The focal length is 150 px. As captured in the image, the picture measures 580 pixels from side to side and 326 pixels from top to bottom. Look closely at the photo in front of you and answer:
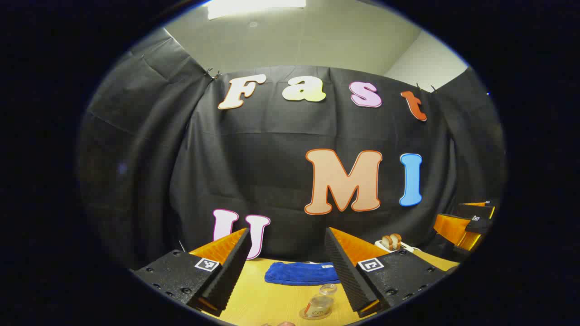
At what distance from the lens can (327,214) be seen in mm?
564

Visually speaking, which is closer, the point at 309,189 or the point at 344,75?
the point at 309,189

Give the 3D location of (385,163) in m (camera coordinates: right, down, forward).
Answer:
(0.457, -0.010, 0.582)

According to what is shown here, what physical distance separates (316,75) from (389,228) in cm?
118.7

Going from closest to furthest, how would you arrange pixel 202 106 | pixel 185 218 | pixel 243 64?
pixel 185 218, pixel 202 106, pixel 243 64

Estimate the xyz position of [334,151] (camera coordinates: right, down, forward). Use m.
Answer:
(0.197, -0.068, 0.618)

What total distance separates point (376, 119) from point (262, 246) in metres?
0.93

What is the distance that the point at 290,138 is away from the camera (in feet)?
2.19

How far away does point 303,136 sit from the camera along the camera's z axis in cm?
66.6

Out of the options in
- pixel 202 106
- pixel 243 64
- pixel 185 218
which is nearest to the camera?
pixel 185 218

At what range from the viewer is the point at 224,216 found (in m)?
0.60

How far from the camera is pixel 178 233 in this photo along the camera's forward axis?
1.742ft

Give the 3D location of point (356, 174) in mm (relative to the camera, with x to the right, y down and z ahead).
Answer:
(287, 49, 575)

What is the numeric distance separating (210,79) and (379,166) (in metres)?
1.47

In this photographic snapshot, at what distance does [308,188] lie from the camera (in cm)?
60.4

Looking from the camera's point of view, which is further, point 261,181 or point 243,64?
point 243,64

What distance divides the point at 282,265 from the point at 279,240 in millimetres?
137

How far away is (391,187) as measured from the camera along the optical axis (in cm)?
55.6

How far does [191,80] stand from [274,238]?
50.47 inches

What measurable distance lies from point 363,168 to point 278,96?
0.66 m

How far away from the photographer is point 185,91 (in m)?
0.67

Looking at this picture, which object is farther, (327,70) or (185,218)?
(327,70)

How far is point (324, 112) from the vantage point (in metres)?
0.71
